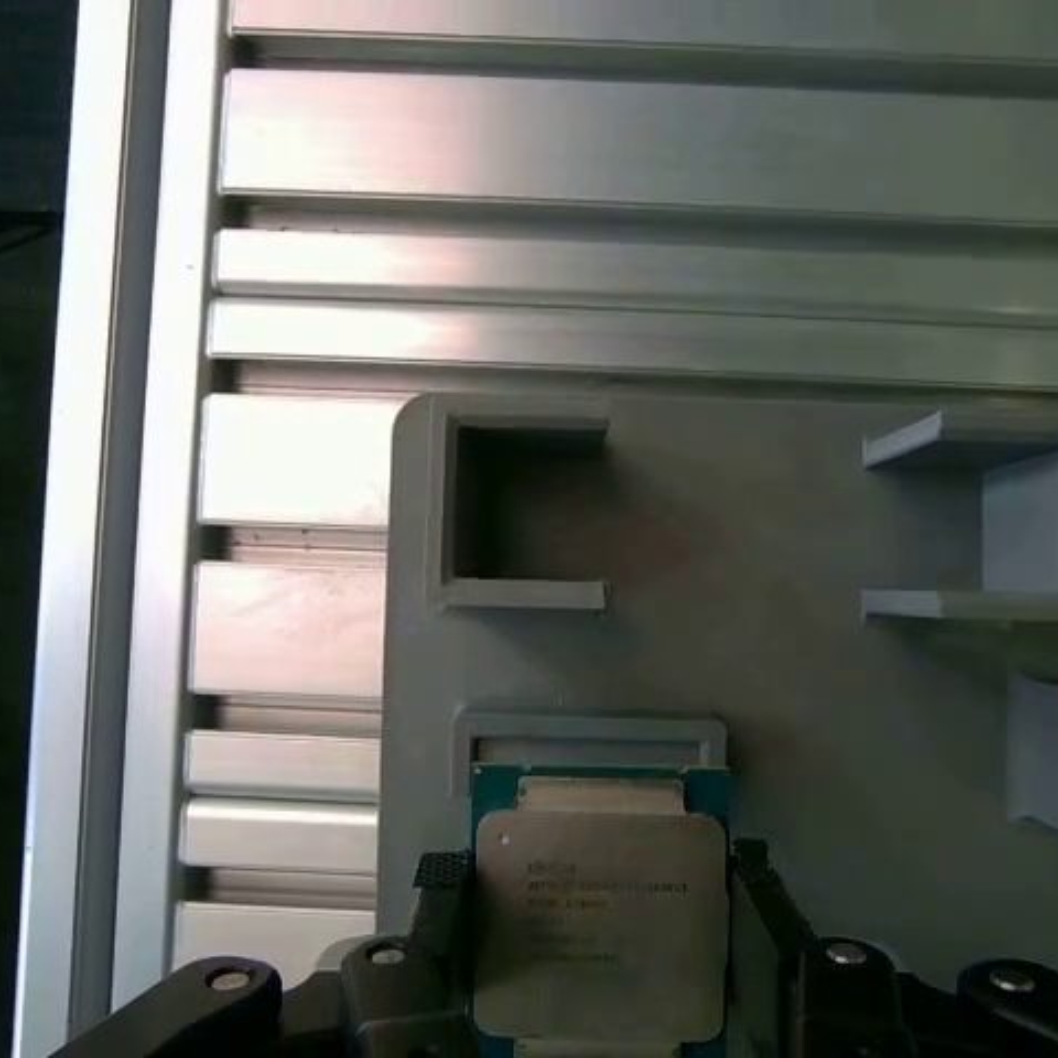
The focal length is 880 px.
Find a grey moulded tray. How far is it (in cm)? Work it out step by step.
Location: (1037, 472)
Edges: (988, 411), (988, 618)
Apparent size = 618 - 411 = 207 px
Physical size ≈ 3.8 cm
Distance = focal length · physical size / apparent size = 880 · 3.8 / 207 = 16.2 cm
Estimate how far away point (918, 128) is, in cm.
20.9
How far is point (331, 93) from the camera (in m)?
0.21
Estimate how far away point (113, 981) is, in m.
0.20
